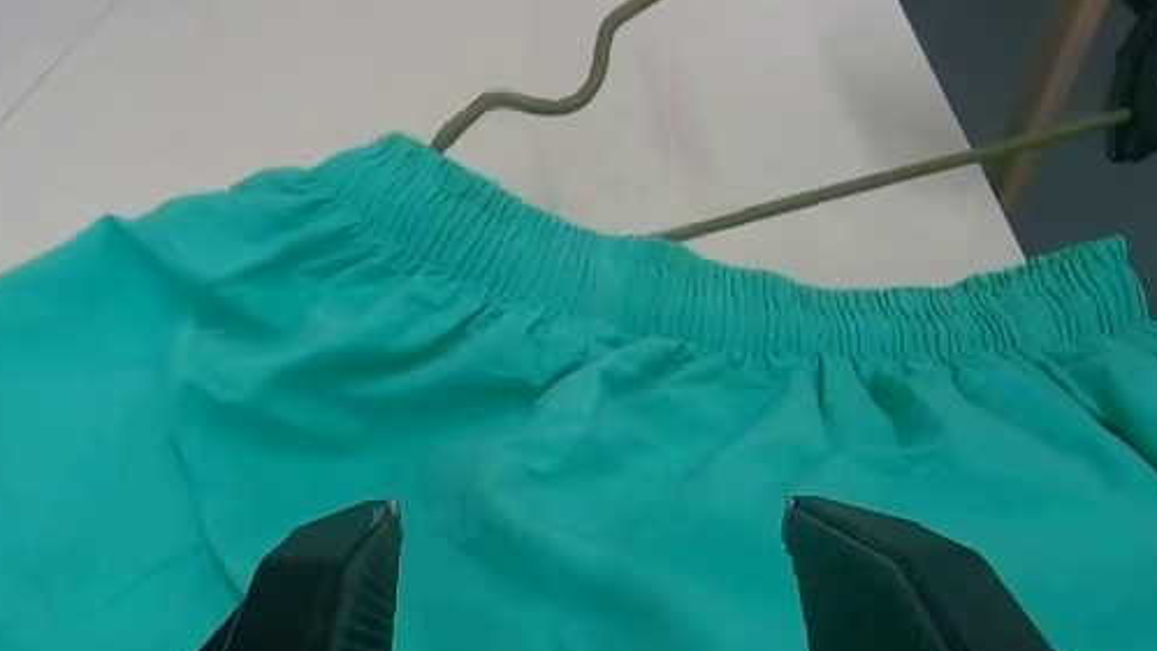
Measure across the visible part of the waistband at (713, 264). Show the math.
Real span ≈ 21.1 cm
Edges: (350, 212), (1133, 325)
Span in pixels = sqrt((1133 - 350)^2 + (325 - 212)^2) = 791 px
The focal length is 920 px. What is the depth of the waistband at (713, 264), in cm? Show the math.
Distance from the camera = focal length * real span / span in pixels = 920 * 21.1 / 791 = 24.5 cm
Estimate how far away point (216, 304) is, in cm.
24.3
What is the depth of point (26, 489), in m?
0.211
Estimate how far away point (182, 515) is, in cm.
21.0
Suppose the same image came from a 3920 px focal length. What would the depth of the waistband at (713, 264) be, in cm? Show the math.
Distance from the camera = focal length * real span / span in pixels = 3920 * 21.1 / 791 = 104.6 cm
